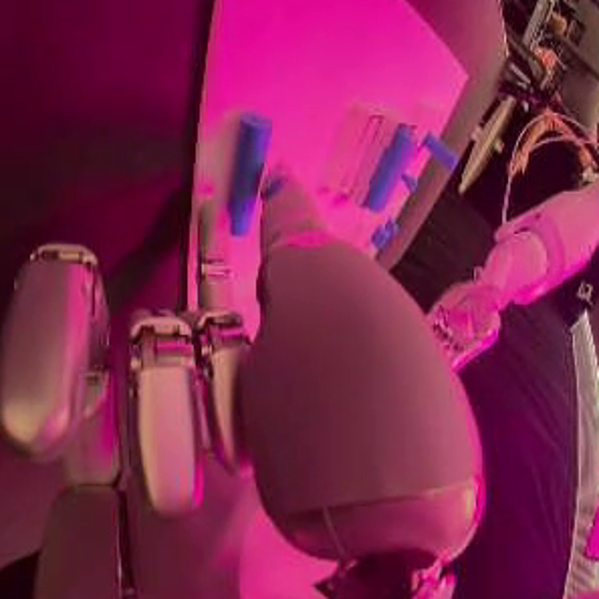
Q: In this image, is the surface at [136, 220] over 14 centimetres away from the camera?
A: no
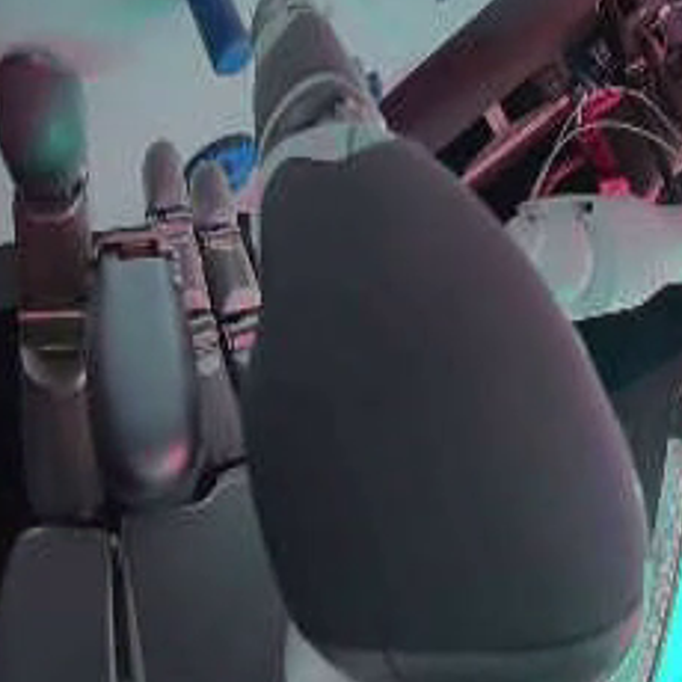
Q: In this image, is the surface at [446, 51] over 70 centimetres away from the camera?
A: no
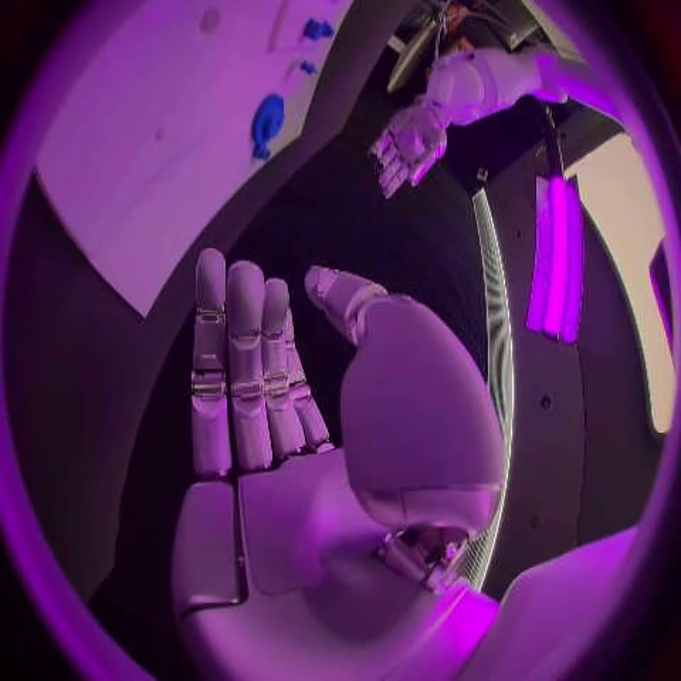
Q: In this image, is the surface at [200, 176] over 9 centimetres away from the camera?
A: yes
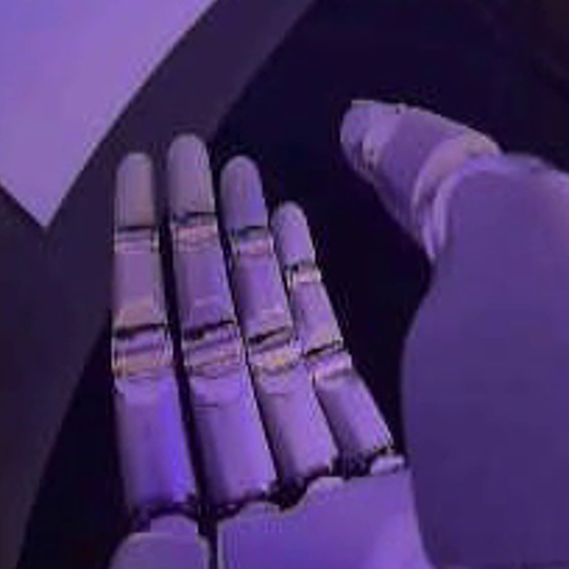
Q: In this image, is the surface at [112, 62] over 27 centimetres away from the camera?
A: no
